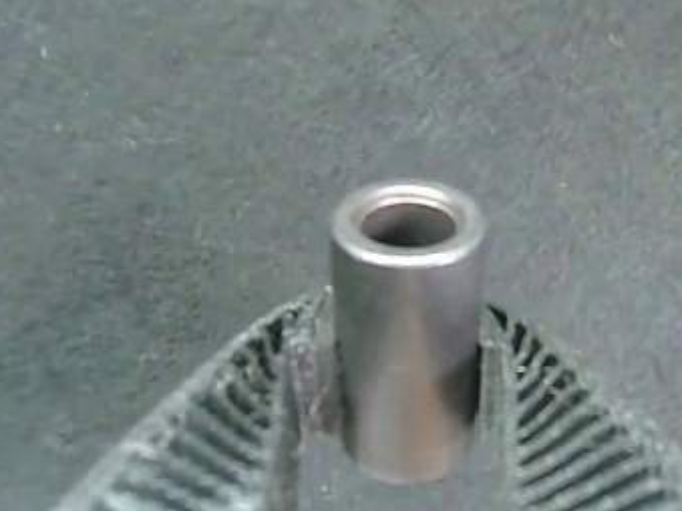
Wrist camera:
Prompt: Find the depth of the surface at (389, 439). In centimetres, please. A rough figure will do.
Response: The camera is separated from the surface at (389, 439) by 12cm.

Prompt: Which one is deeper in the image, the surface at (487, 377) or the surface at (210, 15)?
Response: From the camera's viewpoint, the farther of the surface at (210, 15) and the surface at (487, 377) is the surface at (210, 15).

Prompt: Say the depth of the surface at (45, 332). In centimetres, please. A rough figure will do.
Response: From where the picture was taken, the surface at (45, 332) is about 15cm away.

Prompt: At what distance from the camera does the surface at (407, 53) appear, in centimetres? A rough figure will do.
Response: The distance from the camera to the surface at (407, 53) is 16cm.

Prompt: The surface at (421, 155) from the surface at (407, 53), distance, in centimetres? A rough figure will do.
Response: Measured point to point, the surface at (421, 155) and the surface at (407, 53) are 2cm apart.

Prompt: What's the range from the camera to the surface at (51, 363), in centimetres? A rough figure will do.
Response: In camera coordinates, the surface at (51, 363) has a depth of 15cm.

